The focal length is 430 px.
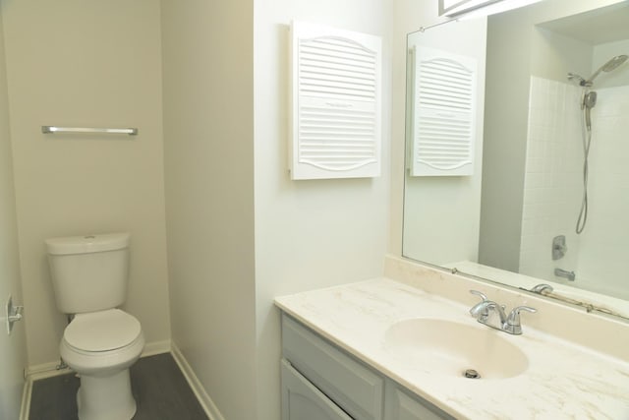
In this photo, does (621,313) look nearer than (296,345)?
Yes

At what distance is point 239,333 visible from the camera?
179 cm

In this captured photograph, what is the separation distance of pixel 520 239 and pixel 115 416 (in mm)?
2035

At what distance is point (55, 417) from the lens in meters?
2.16

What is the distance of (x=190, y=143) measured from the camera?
2248mm

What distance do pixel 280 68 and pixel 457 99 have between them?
0.71 meters

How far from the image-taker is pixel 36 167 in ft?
7.88

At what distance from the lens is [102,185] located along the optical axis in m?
2.59

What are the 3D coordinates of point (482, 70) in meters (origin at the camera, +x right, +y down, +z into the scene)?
(0.64, -0.53, 1.65)

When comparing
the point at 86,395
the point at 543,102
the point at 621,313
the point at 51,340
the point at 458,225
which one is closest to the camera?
the point at 621,313

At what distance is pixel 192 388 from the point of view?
243cm

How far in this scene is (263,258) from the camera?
5.32ft

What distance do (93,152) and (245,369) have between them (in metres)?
1.63

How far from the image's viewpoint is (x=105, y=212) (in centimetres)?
261

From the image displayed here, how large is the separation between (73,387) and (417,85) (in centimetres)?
243

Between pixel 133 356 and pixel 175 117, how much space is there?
130 cm

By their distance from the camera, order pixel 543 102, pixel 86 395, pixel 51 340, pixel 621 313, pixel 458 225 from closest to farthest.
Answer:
pixel 621 313, pixel 543 102, pixel 458 225, pixel 86 395, pixel 51 340

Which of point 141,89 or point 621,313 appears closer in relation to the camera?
point 621,313

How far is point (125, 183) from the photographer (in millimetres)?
2641

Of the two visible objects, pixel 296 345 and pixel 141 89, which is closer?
pixel 296 345

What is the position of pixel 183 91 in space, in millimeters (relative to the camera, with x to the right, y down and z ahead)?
(-707, -635, 2318)

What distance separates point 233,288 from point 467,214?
39.7 inches

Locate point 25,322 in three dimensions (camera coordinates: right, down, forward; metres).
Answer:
(-1.64, 0.63, 2.44)
